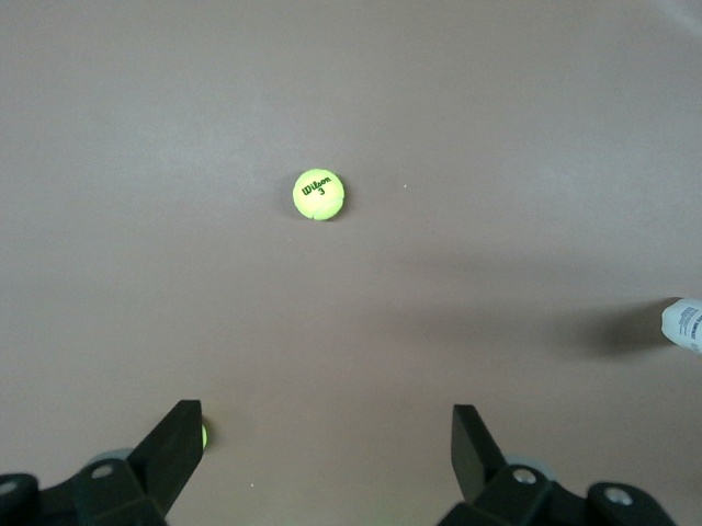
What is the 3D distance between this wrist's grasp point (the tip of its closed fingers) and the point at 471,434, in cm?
6.0

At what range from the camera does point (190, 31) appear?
57.8cm

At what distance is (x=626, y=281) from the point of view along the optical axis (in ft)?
2.072

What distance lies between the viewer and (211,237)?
621 millimetres

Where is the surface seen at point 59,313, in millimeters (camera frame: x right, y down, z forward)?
(-446, 70, 638)

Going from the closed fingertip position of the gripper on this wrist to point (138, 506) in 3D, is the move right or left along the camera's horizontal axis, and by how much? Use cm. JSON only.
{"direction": "left", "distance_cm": 3.4}

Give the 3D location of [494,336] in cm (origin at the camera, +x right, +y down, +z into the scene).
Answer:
(21.2, 10.5, 64.4)

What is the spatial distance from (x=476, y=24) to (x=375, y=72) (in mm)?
152

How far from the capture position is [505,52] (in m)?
0.582

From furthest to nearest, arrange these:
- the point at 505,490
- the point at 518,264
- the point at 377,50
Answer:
the point at 518,264 > the point at 377,50 > the point at 505,490

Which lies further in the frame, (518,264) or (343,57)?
(518,264)

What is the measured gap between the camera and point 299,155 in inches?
23.75

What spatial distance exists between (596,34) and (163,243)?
0.677 meters

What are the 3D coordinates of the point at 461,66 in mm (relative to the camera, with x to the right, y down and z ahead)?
(148, -279, 585)

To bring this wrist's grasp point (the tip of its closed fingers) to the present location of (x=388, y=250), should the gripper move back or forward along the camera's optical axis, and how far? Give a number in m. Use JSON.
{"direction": "forward", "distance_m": 0.460}

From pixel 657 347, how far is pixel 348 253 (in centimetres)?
49.7

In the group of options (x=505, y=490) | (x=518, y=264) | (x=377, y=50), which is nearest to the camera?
(x=505, y=490)

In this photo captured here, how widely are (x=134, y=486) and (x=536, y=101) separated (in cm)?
64.7

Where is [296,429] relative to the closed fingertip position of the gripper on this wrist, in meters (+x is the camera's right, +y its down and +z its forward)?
(-0.080, 0.191, 0.501)

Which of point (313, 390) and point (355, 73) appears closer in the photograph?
point (355, 73)

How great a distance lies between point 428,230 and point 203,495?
0.555 metres

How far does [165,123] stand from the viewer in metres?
0.596

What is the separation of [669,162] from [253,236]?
1.997ft

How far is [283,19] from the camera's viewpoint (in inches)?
22.68

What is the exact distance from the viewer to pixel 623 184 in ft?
2.001

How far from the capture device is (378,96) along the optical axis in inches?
23.28

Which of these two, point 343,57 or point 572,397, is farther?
point 572,397
